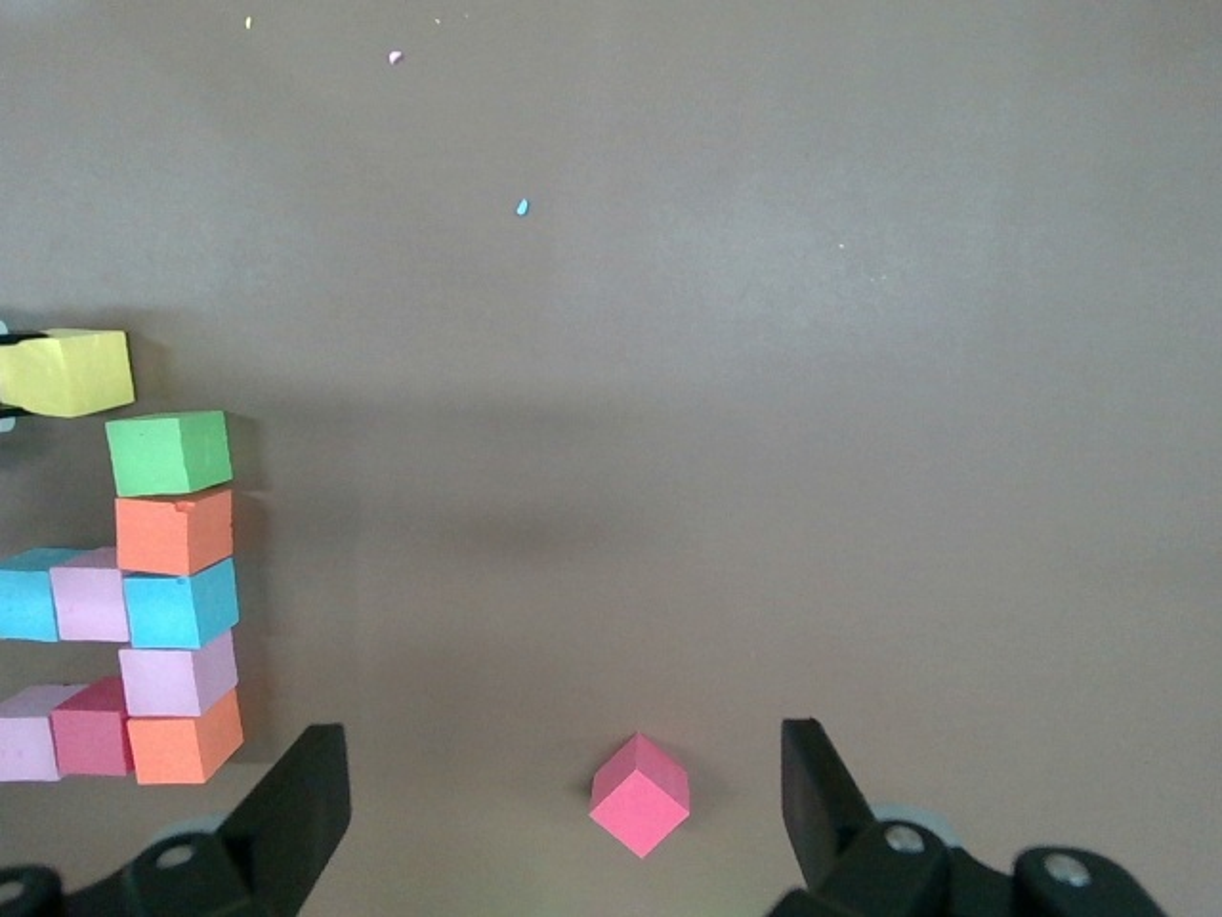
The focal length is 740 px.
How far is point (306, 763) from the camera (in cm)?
13.0
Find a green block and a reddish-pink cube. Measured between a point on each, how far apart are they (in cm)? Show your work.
Green block: at (163, 453), depth ≈ 56.6 cm
Reddish-pink cube: at (90, 721), depth ≈ 61.8 cm
Offset in the image plane ≈ 24.4 cm
Depth offset = 61.8 − 56.6 = 5.2 cm
Distance = √(offset in the image plane² + depth offset²) = √(24.4² + 5.2²) = 24.9 cm
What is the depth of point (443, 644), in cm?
65.0
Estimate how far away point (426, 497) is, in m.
0.626
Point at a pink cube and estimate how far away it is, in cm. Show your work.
Pixel: (638, 801)
Opposite edges: (606, 762), (672, 828)
Size in pixels = √((672 − 606)² + (828 − 762)²) = 93 px
Actual size ≈ 7.7 cm
Depth = focal length × actual size ÷ size in pixels = 740 × 7.7 ÷ 93 = 61.3 cm
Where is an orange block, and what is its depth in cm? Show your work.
Pixel: (176, 749)
Opposite edges: (181, 718), (200, 783)
Size in pixels = √((200 − 181)² + (783 − 718)²) = 68 px
Actual size ≈ 5.9 cm
Depth = focal length × actual size ÷ size in pixels = 740 × 5.9 ÷ 68 = 64.2 cm
